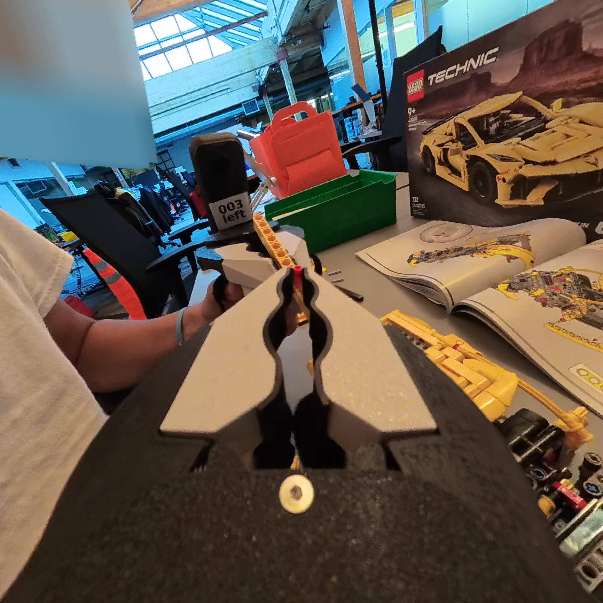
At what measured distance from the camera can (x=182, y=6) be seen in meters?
3.933

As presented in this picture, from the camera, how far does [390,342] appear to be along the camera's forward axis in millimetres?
88

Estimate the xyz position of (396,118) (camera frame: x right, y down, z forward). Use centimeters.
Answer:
(45.6, -87.6, 134.3)

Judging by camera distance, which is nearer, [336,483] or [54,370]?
[336,483]

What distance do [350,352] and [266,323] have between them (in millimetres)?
30

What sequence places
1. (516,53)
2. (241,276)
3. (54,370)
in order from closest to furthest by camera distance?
(241,276) → (54,370) → (516,53)

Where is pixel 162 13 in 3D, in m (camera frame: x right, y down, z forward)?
(-1.939, -4.015, 3.911)

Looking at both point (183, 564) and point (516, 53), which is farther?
point (516, 53)

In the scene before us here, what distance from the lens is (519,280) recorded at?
0.982ft

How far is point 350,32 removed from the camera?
4251 mm

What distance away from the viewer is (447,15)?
416.8 cm

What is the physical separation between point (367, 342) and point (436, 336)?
7.35 inches

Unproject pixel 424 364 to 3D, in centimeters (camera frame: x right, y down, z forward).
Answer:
(3.5, 1.8, 8.0)

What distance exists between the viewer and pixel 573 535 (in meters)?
0.137

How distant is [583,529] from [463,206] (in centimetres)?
47.8

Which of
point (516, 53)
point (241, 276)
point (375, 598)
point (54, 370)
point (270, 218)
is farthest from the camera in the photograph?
point (270, 218)

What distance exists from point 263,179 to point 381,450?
3.712ft

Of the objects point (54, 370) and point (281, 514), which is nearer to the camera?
point (281, 514)

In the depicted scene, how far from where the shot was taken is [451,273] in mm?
340

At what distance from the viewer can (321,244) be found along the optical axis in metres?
0.623

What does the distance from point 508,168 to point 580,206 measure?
0.344 feet

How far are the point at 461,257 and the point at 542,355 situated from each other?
0.166m

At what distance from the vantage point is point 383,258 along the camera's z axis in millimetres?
500
